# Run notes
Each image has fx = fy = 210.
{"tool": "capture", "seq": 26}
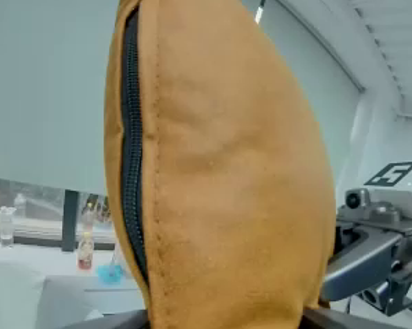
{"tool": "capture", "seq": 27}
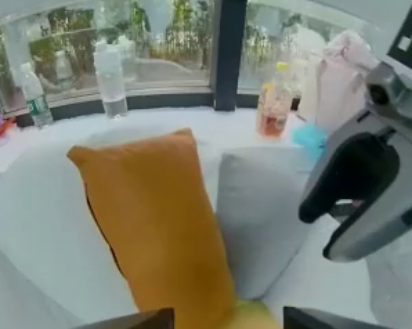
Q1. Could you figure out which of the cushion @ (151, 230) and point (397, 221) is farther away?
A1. the cushion @ (151, 230)

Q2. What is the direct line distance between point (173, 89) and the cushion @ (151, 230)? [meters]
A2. approximately 0.617 m

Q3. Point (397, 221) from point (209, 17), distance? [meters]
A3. approximately 0.826 m

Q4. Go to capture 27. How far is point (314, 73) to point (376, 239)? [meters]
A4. approximately 0.754 m

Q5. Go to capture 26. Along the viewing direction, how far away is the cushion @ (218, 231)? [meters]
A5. approximately 0.064 m

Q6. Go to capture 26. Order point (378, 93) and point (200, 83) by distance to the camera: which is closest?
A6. point (200, 83)

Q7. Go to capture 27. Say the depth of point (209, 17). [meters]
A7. approximately 0.695 m

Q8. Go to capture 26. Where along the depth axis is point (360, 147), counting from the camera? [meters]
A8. approximately 2.132 m

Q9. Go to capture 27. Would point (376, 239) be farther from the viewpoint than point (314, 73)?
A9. no

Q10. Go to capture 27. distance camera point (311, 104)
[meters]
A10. approximately 0.699 m

